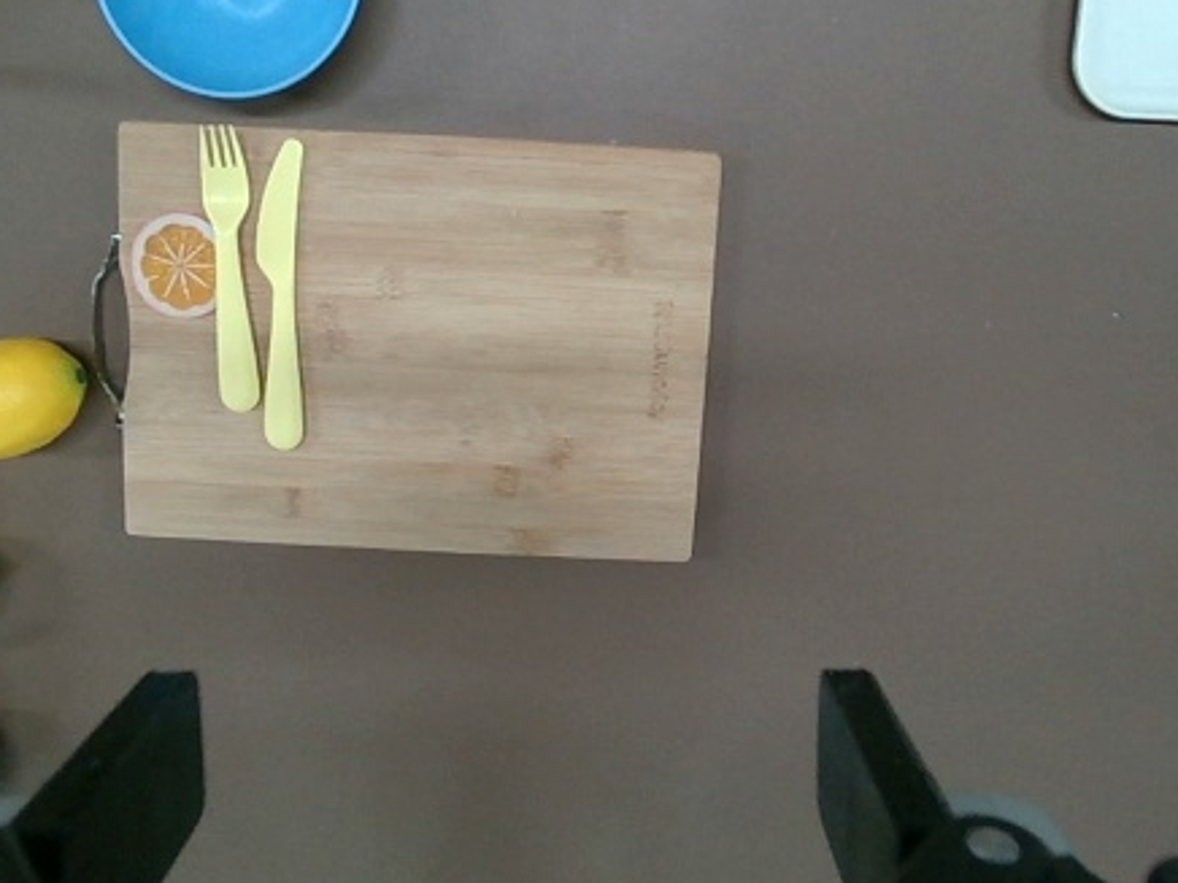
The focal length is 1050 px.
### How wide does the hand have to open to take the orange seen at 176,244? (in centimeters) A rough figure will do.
about 4 centimeters

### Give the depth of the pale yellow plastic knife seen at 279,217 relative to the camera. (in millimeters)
about 575 millimeters

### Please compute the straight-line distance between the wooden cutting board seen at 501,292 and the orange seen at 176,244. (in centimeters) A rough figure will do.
about 18 centimeters

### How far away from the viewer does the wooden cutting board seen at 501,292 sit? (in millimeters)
about 586 millimeters

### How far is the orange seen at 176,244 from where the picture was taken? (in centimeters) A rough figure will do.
about 58 centimeters

